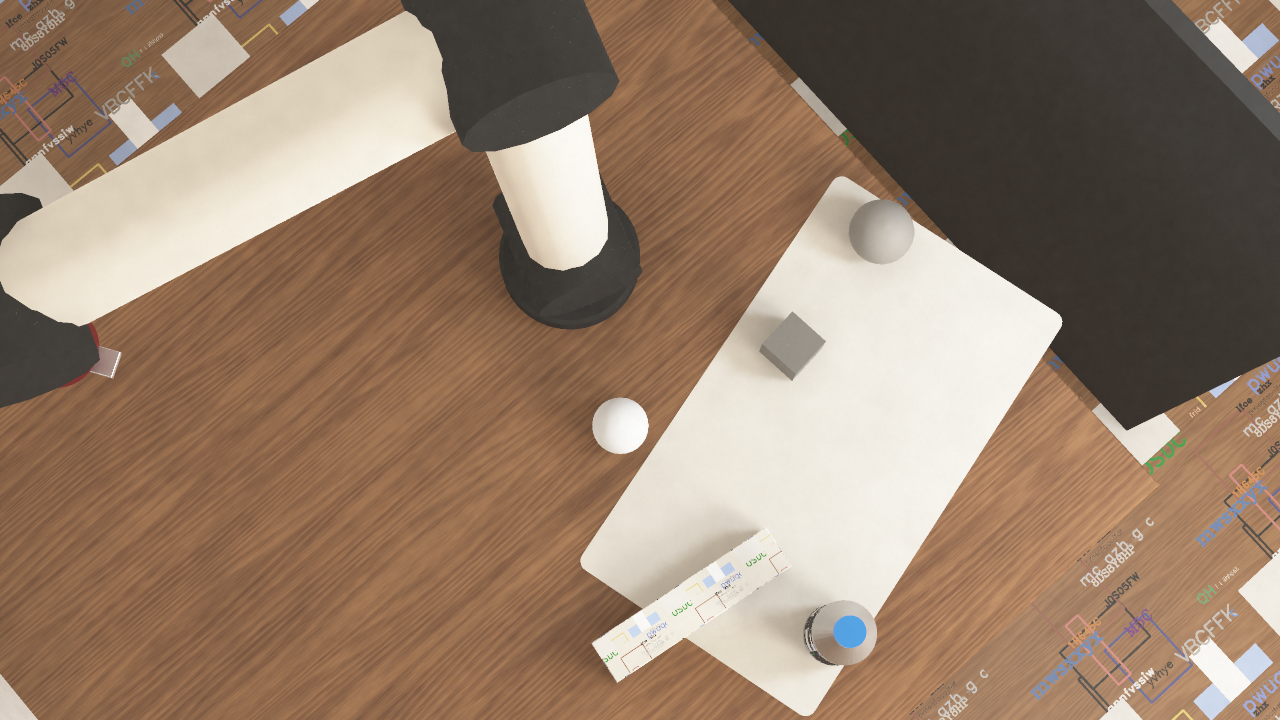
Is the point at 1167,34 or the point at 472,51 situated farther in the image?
the point at 1167,34

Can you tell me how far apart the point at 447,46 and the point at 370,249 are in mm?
798

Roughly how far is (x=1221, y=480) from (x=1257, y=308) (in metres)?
0.769

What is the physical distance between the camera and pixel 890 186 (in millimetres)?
2943

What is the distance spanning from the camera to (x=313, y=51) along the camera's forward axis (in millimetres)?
2020

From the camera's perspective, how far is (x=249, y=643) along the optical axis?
6.297 ft

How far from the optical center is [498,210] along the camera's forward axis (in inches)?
73.52

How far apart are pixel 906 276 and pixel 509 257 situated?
0.411 metres

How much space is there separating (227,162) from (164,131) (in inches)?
31.27

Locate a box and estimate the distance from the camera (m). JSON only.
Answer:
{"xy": [691, 604], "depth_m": 1.890}

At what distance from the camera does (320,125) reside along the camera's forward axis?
4.054 ft

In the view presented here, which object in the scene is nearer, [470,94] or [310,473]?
[470,94]

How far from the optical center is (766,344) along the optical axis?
6.316ft

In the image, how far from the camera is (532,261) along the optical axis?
183.9 centimetres

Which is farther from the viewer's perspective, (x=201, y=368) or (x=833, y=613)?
(x=201, y=368)

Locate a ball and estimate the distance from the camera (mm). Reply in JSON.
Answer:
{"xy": [881, 231], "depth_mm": 1924}

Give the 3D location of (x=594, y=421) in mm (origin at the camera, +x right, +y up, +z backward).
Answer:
(-46, -62, -1919)

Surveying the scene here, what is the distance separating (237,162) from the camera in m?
1.250

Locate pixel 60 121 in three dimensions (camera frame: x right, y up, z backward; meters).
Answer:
(-0.893, 0.368, -2.950)
